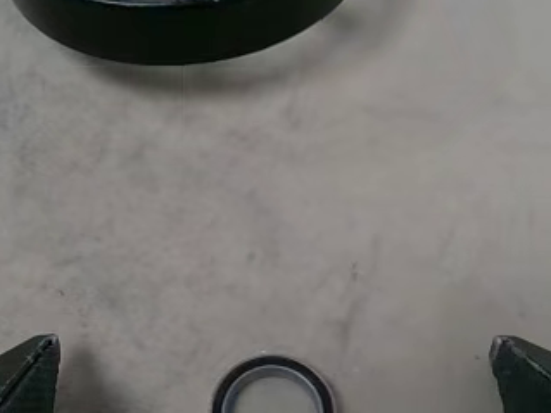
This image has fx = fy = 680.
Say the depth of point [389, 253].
~12.4 cm.
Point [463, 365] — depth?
~11.2 cm.
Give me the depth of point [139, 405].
~10.7 cm.
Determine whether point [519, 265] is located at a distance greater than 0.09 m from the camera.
Yes.
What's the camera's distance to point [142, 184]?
~13.2 cm.
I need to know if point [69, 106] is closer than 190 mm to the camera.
Yes.
